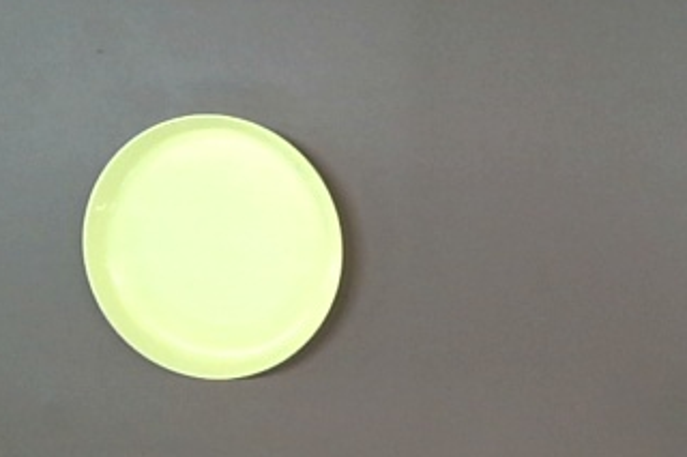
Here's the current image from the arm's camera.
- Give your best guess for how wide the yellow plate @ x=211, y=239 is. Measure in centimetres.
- about 18.3 centimetres
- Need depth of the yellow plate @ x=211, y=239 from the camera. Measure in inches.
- about 23.4 inches
